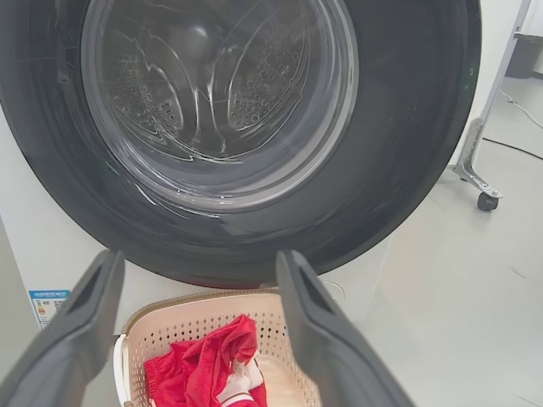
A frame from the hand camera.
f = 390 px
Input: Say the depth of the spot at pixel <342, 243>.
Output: about 463 mm
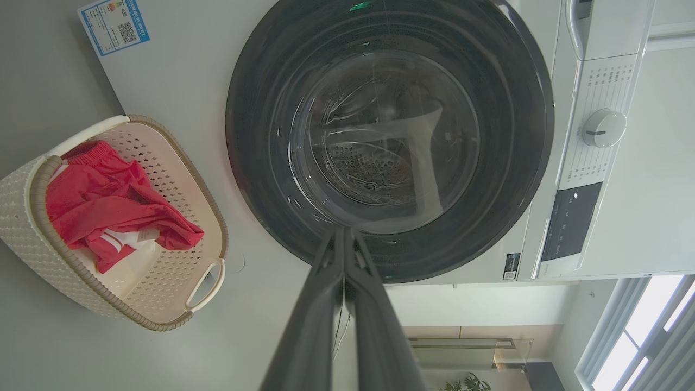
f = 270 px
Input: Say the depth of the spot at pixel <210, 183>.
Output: about 490 mm
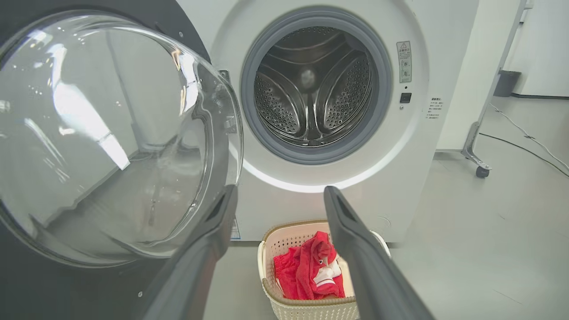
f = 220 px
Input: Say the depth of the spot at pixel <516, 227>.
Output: about 745 mm
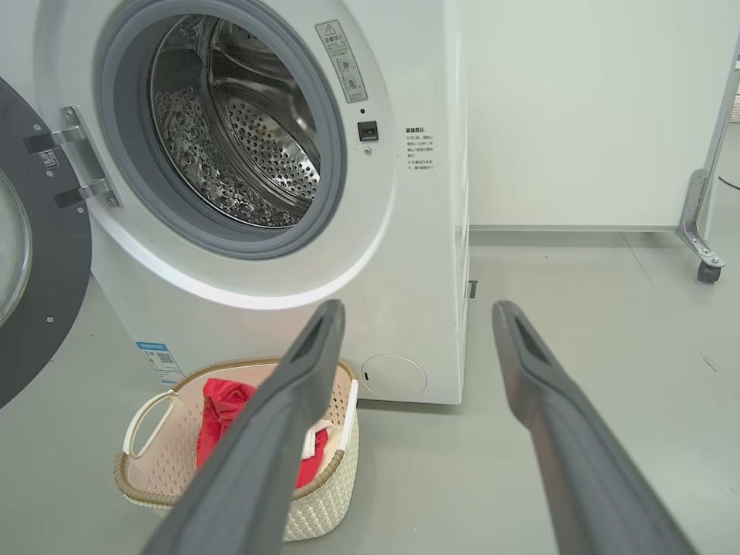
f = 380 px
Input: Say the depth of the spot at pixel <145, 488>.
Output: about 483 mm
